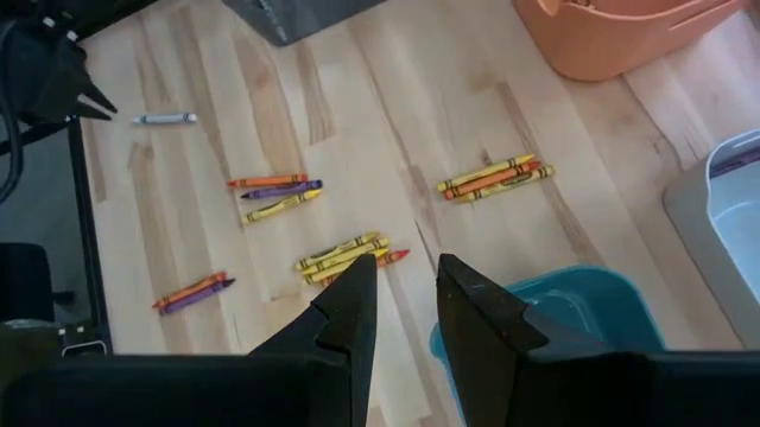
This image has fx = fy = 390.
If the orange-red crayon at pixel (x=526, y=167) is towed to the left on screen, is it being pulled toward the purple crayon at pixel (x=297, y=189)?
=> yes
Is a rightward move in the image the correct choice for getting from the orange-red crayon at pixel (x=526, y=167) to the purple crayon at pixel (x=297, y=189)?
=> no
